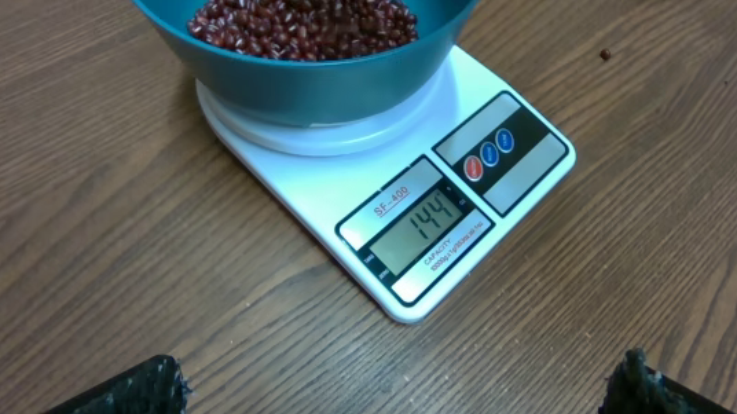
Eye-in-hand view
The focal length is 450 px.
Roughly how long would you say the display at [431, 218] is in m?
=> 0.050
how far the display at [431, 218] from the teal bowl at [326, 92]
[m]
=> 0.086
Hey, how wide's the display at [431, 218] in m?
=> 0.020
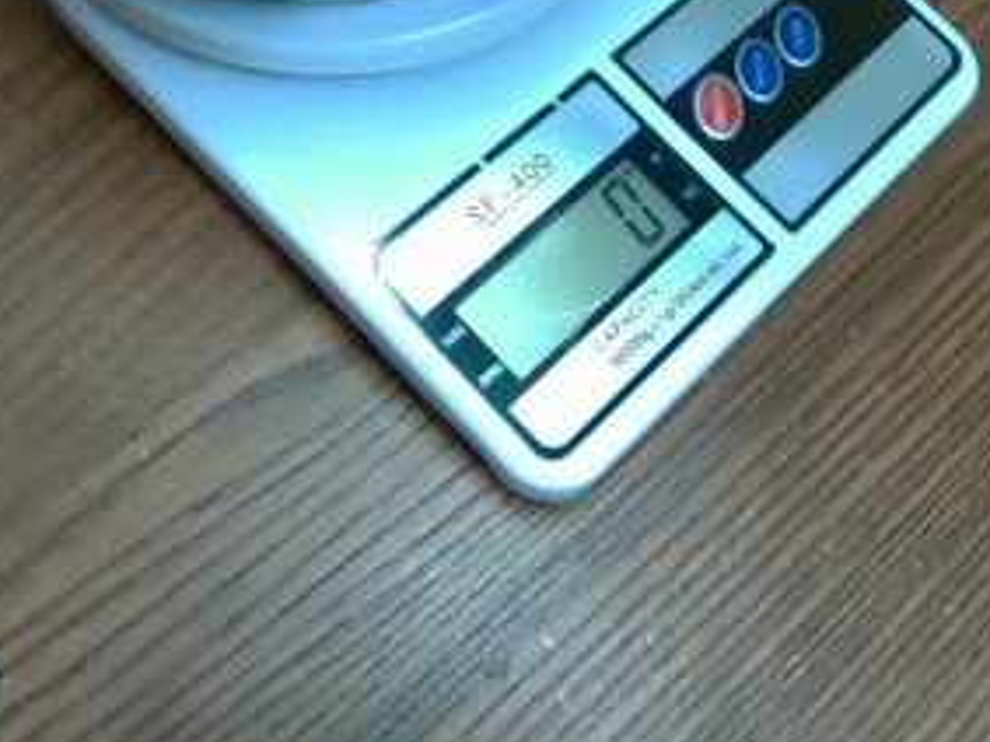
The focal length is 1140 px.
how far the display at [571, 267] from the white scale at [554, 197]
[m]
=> 0.016
